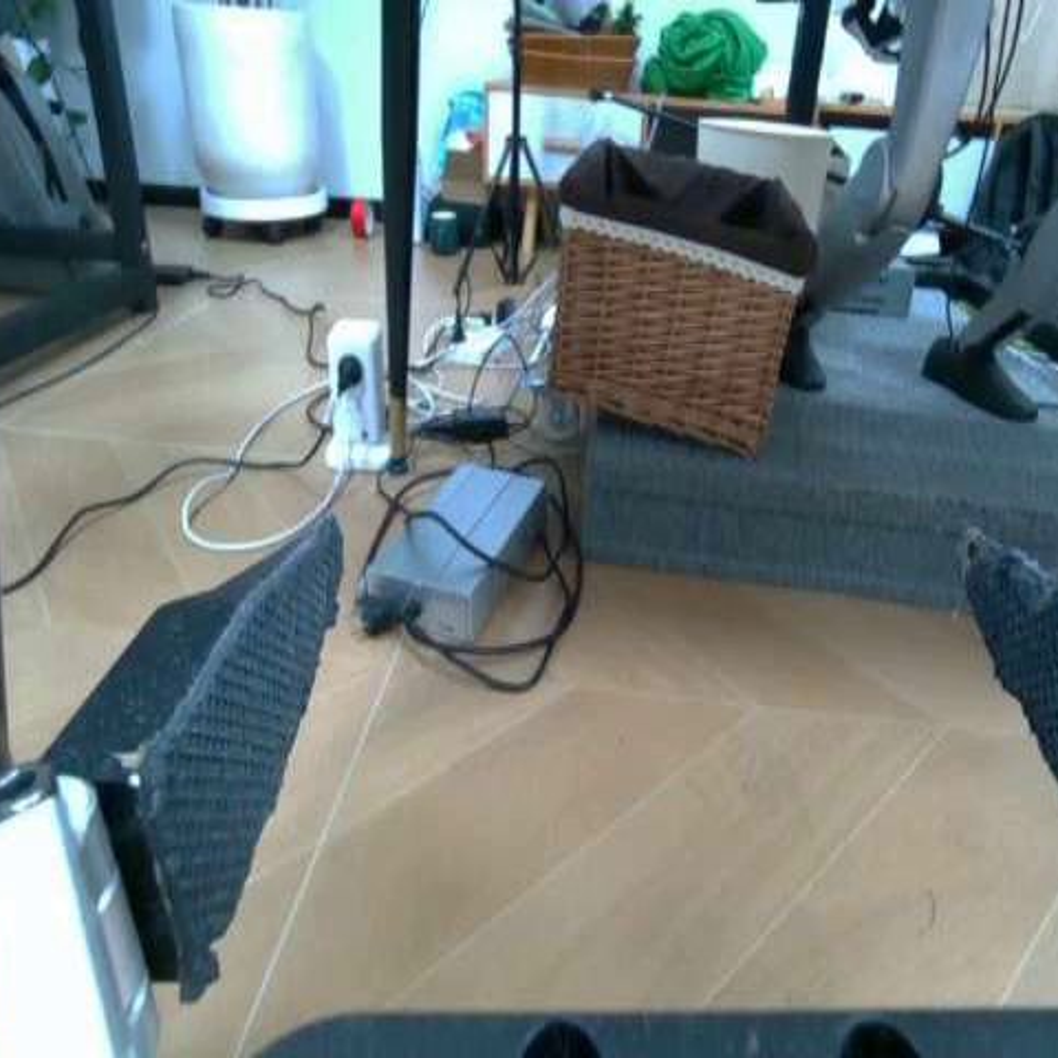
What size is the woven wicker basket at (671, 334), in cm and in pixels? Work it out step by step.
Real span ≈ 28.0 cm
Edges: (560, 301), (778, 366)
Span in pixels = √((778 - 560)² + (366 - 301)²) = 227 px
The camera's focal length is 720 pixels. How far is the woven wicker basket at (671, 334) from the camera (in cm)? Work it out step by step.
Depth = focal length · real span / span in pixels = 720 · 28.0 / 227 = 88.8 cm
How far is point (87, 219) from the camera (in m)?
1.66
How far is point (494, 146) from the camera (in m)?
2.17
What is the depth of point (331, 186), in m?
2.52
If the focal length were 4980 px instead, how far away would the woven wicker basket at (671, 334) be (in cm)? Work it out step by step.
Depth = focal length · real span / span in pixels = 4980 · 28.0 / 227 = 614.3 cm
